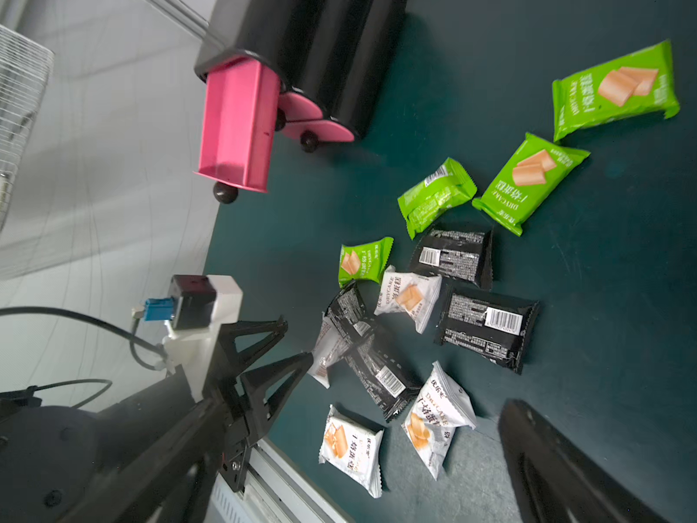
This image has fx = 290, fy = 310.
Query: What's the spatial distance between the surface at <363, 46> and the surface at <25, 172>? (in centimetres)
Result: ~68.3 cm.
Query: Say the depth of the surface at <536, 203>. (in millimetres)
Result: ~244 mm.
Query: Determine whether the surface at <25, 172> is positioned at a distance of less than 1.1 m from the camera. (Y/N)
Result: Y.
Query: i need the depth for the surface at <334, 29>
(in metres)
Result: ~0.344 m.
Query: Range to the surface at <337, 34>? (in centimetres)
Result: ~34.6 cm.
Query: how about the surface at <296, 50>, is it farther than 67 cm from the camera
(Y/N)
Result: N.
